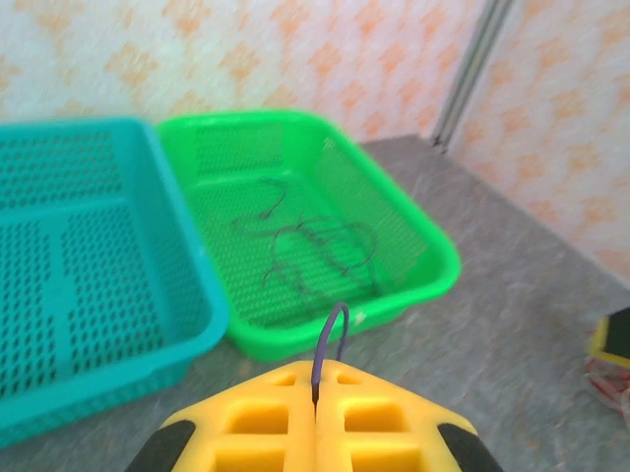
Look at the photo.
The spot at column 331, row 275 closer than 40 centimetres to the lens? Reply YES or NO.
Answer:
NO.
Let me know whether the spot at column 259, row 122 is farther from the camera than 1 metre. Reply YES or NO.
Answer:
NO.
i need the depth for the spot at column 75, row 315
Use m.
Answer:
0.378 metres.
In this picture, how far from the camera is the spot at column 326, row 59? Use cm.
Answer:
60.7 centimetres.
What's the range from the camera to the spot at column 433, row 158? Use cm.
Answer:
76.7 centimetres.
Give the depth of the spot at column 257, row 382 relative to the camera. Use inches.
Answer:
3.1 inches.
